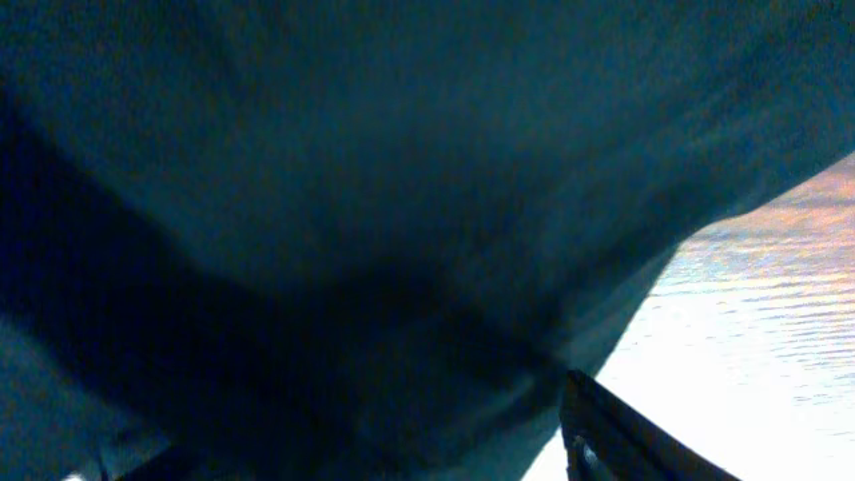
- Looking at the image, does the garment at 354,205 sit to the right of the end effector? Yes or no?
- No.
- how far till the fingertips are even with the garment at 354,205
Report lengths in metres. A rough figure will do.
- 0.03 metres.
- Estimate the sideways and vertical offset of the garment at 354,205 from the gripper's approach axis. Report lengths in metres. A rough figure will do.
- Left: 0.02 metres and up: 0.03 metres.
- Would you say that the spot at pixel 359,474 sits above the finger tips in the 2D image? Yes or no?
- No.
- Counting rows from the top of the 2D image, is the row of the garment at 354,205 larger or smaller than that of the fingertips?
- Smaller.
